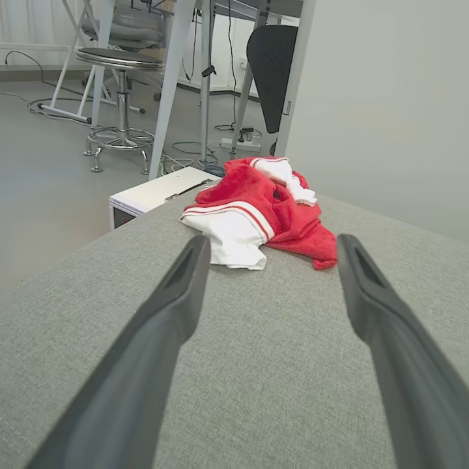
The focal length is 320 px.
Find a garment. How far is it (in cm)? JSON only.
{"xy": [256, 210], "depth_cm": 36.0}
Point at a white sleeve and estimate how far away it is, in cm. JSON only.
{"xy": [274, 167], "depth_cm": 47.5}
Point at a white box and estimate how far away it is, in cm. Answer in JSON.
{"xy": [146, 196], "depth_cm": 86.3}
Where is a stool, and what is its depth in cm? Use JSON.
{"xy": [120, 137], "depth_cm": 137.6}
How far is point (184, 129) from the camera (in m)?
2.023
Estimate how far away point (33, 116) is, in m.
1.852
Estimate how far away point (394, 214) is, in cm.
76.3
